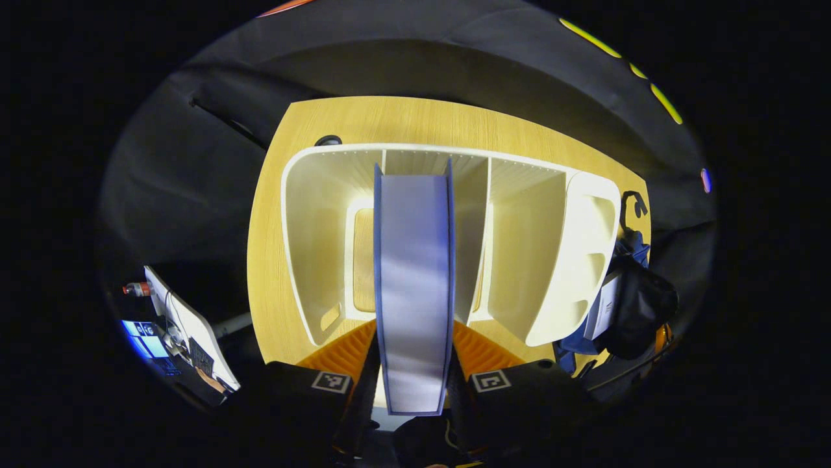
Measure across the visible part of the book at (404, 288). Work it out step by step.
True span ~ 3.9 cm
Endpoints: (374, 288), (454, 288)
Span in pixels = 454 - 374 = 80 px
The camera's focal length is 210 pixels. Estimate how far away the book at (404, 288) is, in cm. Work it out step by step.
Depth = focal length * true span / span in pixels = 210 * 3.9 / 80 = 10.2 cm
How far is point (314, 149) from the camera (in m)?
0.137
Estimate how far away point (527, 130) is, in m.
0.329
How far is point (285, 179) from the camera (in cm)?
14.0
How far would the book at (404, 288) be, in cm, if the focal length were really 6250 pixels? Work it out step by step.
Depth = focal length * true span / span in pixels = 6250 * 3.9 / 80 = 304.7 cm
